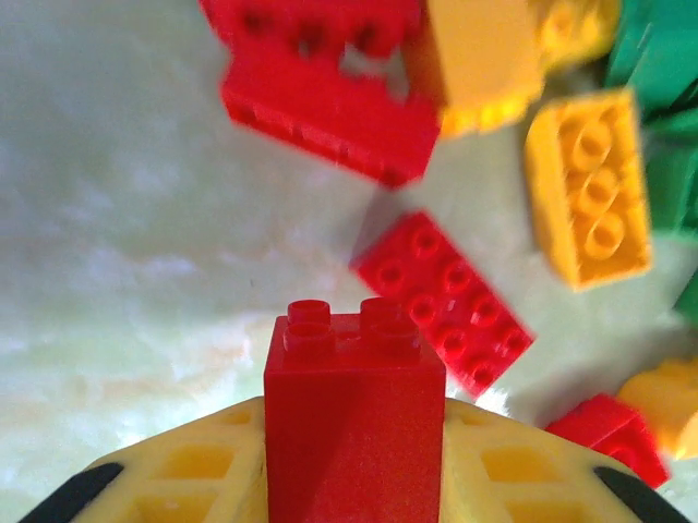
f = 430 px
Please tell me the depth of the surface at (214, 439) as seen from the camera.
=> 7.1 centimetres
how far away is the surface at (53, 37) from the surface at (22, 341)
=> 10.1 centimetres
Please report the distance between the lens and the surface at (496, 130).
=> 16.4 centimetres
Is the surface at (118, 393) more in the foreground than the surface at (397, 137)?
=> No
